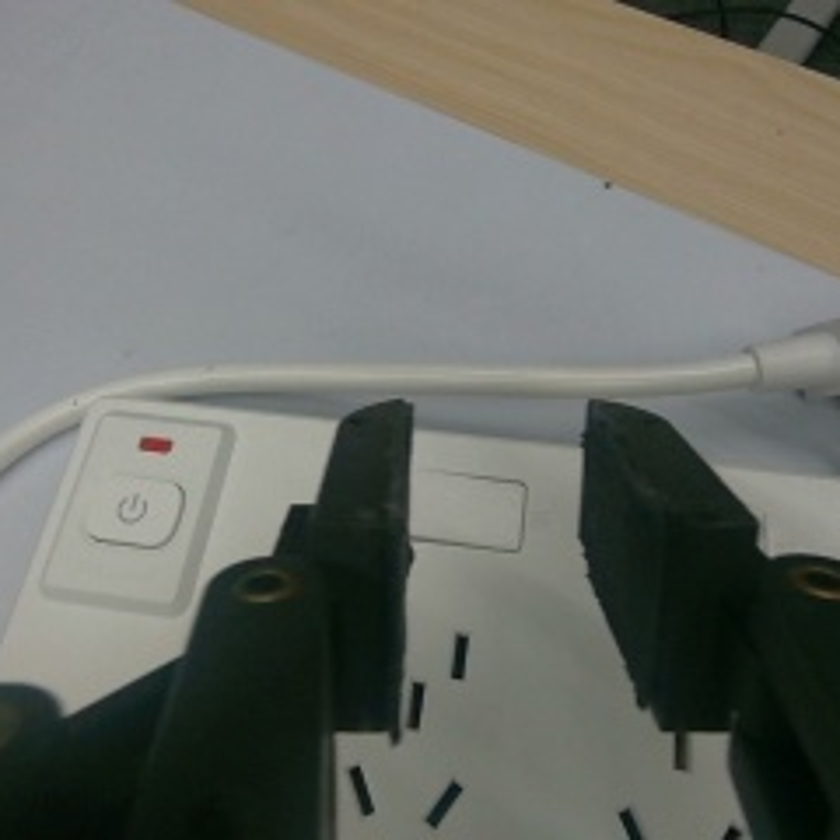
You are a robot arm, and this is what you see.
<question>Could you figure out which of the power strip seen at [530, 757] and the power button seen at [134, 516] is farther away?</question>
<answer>power button</answer>
